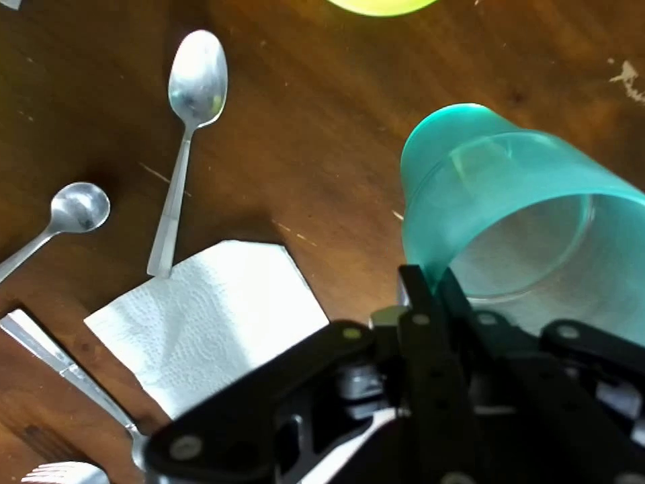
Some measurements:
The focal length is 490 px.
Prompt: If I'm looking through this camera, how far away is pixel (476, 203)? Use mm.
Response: Estimated at 153 millimeters.

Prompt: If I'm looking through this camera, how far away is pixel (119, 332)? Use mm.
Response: Estimated at 356 millimeters.

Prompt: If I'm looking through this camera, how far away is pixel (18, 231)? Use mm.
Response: Estimated at 321 millimeters.

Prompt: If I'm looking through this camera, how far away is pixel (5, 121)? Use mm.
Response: Estimated at 298 millimeters.

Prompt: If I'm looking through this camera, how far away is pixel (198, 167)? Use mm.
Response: Estimated at 325 millimeters.

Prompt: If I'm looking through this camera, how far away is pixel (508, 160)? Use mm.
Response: Estimated at 164 millimeters.

